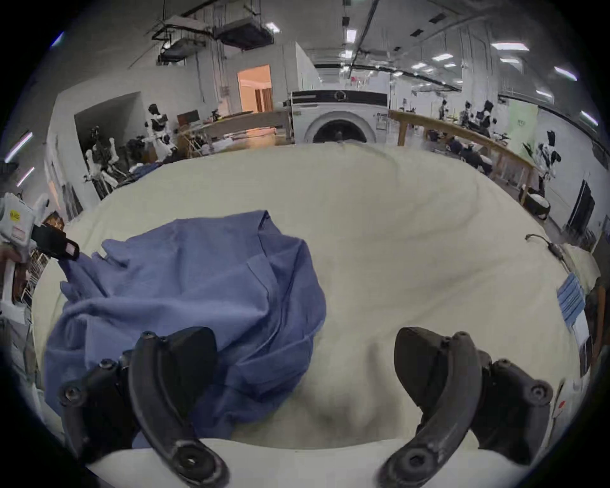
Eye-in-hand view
greater camera distance (the surface at 379,276, the surface at 189,152) ... The surface at 189,152
camera depth of the surface at 451,294 ... 0.15 m
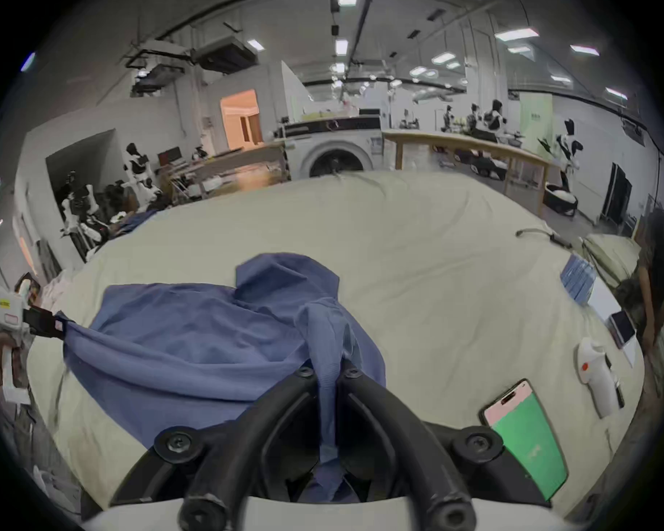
greater camera distance (the surface at 307,213, the surface at 202,111) ... The surface at 202,111
camera depth of the surface at 470,125 ... 3.38 m
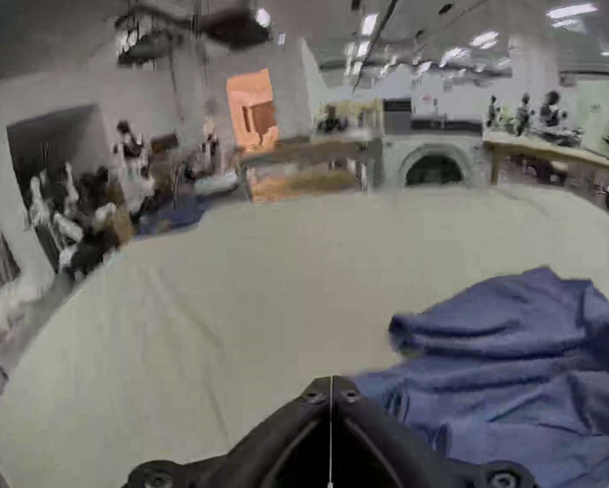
greater camera distance (the surface at 281,100, the surface at 163,127) ... The surface at 281,100
camera depth of the surface at 308,125 ... 5.59 m
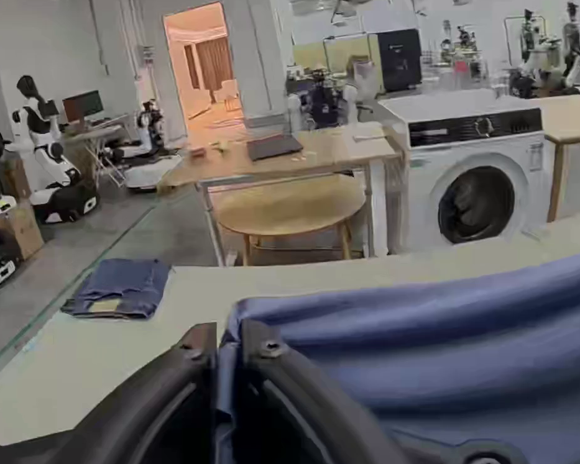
greater camera distance (the surface at 321,207, the surface at 116,53) ... The surface at 116,53
camera depth of the surface at 135,71 ... 4.99 m
